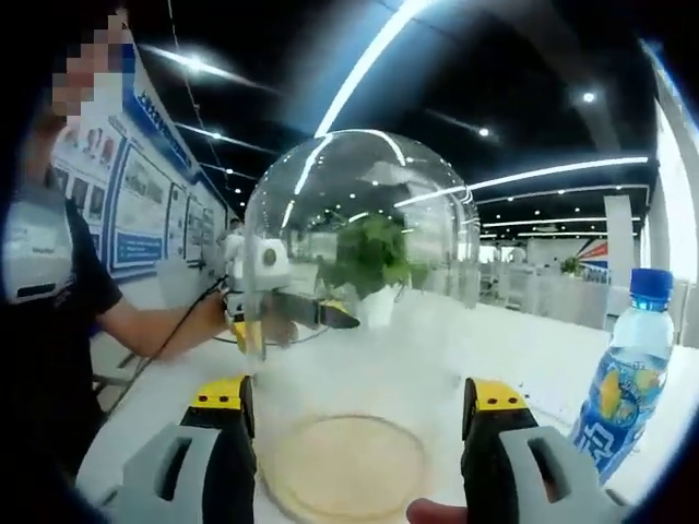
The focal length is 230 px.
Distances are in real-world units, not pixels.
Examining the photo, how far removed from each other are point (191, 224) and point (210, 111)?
72.68 inches

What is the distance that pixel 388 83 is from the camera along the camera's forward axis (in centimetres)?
195.9

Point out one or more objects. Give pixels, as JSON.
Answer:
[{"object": "clear glass dome cover", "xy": [360, 218]}, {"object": "potted plant", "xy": [371, 257]}, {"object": "bottle", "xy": [628, 382]}, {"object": "dark shirt", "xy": [55, 306]}]

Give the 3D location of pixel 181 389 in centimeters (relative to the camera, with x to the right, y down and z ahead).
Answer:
(-27.0, 18.4, 23.8)

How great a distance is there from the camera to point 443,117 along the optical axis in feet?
7.823

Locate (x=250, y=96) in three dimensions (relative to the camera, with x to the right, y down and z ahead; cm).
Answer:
(-133.4, -212.4, 202.5)

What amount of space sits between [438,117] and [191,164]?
375.5cm

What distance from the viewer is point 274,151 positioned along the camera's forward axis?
3368 millimetres

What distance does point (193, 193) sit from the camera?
302.8 centimetres

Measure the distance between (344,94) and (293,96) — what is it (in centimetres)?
77.6

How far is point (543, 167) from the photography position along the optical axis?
2.626m

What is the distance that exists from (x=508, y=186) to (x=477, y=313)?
410.7cm

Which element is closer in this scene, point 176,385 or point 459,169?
point 176,385

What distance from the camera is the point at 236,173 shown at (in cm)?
401.4

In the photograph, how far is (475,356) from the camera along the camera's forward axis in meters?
0.430

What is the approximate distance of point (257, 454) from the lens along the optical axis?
164 millimetres

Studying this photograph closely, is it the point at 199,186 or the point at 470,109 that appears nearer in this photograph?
the point at 470,109
